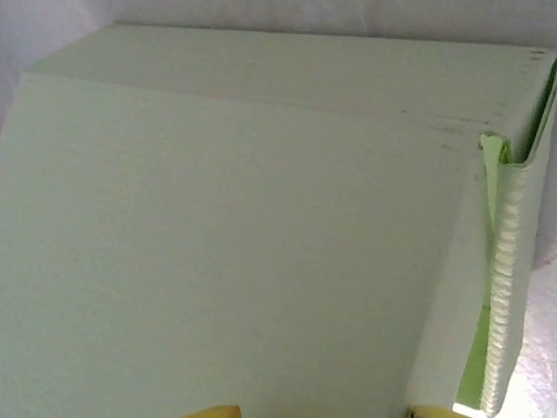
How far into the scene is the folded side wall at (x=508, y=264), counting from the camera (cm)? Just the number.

11.3

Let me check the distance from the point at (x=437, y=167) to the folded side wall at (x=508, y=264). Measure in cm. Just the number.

3.6

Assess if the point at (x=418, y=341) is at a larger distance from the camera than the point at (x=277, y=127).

no

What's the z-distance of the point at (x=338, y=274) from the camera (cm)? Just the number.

9.6

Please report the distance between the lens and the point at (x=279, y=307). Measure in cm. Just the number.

9.9

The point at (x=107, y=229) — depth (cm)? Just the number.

12.7

